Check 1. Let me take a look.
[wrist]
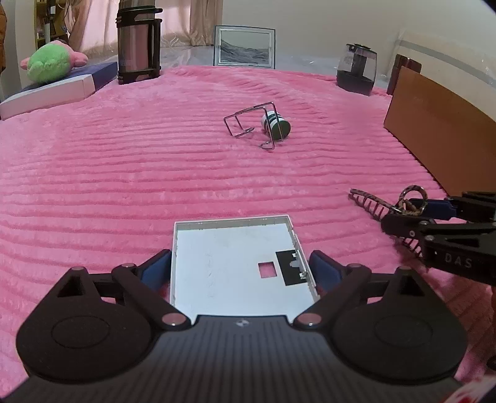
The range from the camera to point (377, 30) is 1.100 m.
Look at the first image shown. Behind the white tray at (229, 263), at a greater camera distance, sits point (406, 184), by 0.099 m.
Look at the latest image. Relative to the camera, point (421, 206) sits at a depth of 0.164 m.
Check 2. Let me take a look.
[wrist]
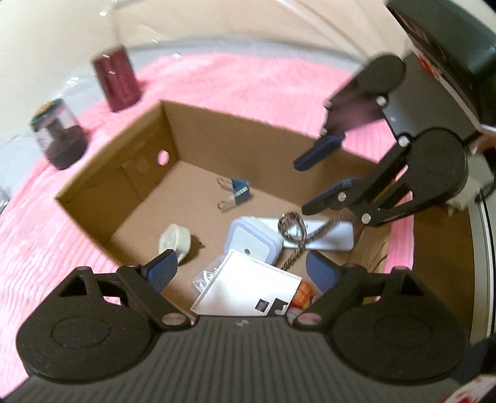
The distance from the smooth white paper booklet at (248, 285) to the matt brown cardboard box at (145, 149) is 0.241 m.
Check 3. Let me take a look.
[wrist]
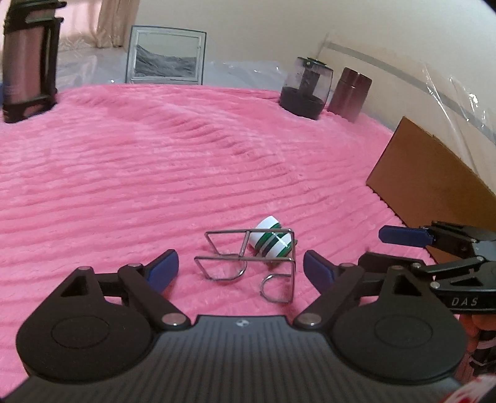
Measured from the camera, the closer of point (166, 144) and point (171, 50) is point (166, 144).
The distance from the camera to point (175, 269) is 0.143 m.
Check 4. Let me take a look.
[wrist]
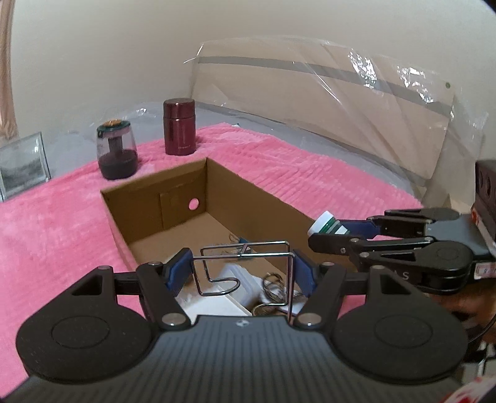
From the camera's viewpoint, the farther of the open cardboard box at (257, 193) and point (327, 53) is point (327, 53).
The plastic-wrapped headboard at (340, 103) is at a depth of 0.945 m.
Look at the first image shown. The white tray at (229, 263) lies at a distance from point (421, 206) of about 0.175 m.
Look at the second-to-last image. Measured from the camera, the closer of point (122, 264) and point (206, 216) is point (122, 264).
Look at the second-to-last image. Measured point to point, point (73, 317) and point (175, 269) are 0.096 m apart.
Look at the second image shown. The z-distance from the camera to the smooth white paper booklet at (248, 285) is 0.234 m.
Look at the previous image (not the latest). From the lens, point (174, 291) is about 0.148 m away.
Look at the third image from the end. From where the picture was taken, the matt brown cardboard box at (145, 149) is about 0.323 m away.
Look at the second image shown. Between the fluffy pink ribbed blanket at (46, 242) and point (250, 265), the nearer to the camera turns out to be point (250, 265).
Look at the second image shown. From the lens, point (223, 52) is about 0.812 m away.
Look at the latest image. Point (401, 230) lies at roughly 0.180 m from the camera.
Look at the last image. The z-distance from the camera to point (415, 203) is 0.613 m.
